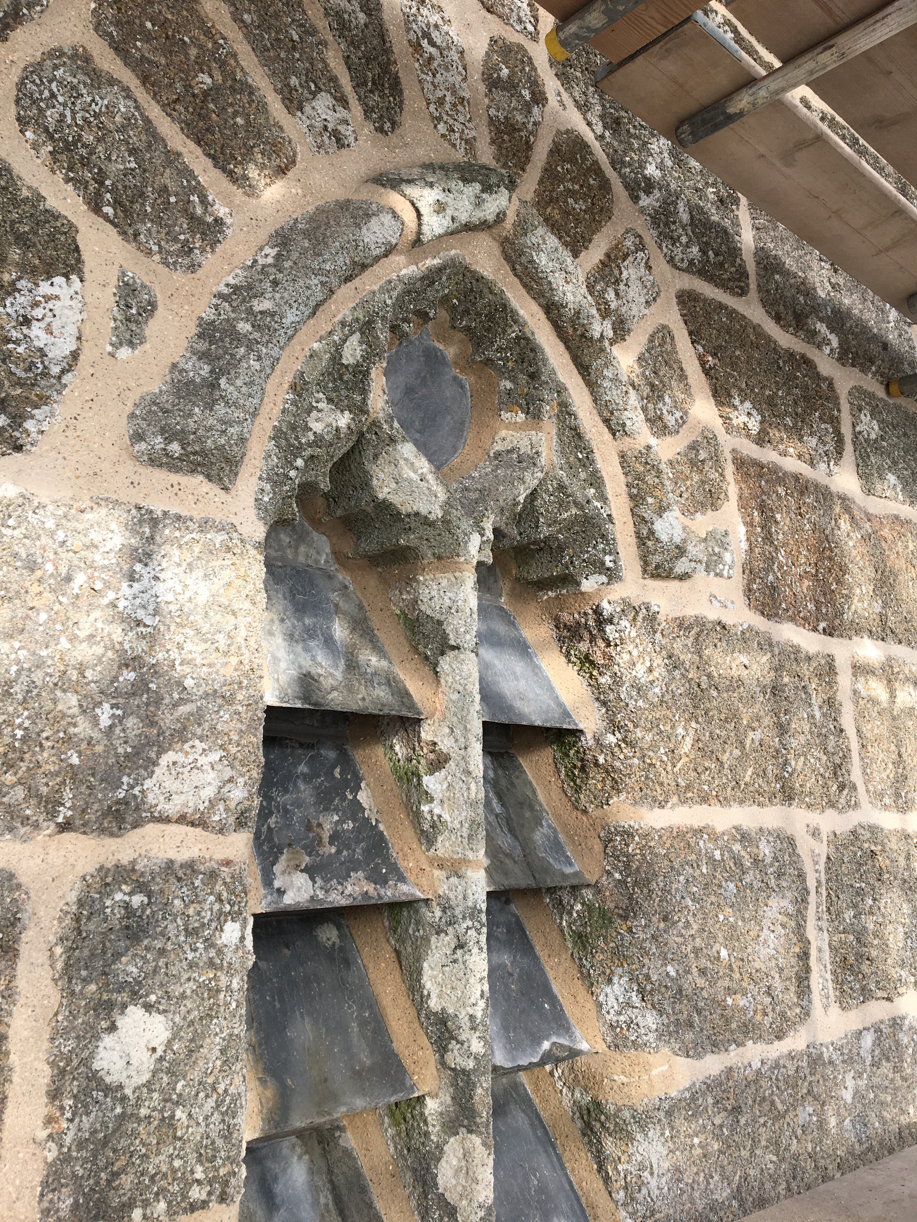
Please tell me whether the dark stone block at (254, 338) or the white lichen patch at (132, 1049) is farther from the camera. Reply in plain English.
The dark stone block sits farther back.
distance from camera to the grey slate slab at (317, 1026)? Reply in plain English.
251 centimetres or so.
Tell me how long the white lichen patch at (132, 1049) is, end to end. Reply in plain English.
close to 13 centimetres
